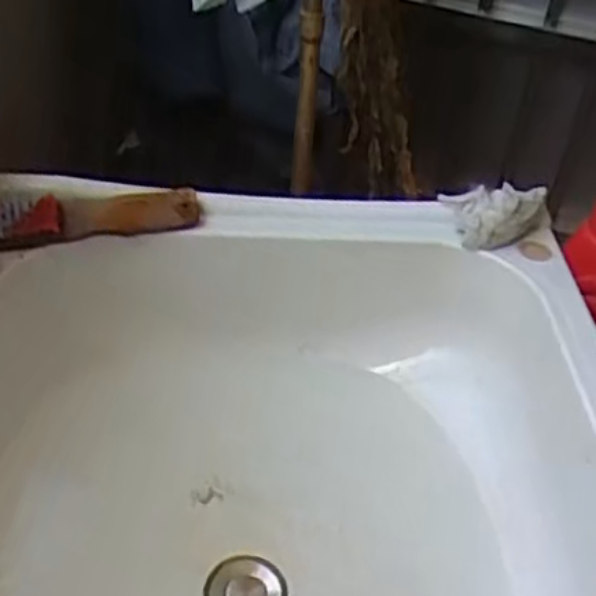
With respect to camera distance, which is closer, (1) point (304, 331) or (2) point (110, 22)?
(1) point (304, 331)

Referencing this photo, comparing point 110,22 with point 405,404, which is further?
point 110,22

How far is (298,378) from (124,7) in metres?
0.65

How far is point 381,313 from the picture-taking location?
2.751 ft

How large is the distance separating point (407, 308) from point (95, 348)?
0.29 meters

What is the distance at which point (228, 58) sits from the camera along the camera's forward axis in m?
1.23

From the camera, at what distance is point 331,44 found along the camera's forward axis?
122.0cm

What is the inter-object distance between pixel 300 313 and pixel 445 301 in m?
0.14

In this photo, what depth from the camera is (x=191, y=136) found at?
1.35 metres

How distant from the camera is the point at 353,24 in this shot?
3.481 feet

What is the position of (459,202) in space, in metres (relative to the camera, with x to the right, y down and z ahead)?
(0.154, -0.091, 0.822)

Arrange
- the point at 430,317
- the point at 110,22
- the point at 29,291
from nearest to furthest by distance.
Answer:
1. the point at 29,291
2. the point at 430,317
3. the point at 110,22

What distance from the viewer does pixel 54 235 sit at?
0.75m

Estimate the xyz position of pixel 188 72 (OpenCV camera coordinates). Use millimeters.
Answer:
(-161, -332, 1260)

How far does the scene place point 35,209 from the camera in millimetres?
746

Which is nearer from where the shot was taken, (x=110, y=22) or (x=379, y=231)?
(x=379, y=231)

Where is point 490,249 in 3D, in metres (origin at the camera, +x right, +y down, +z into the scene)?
(0.179, -0.045, 0.802)

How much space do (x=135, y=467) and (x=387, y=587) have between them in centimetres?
23.7

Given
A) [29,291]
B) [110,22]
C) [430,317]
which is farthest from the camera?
[110,22]

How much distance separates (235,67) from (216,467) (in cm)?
66.9

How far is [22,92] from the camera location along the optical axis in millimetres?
1296

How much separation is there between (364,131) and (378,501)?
1.831 ft

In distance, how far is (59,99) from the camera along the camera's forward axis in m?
1.31
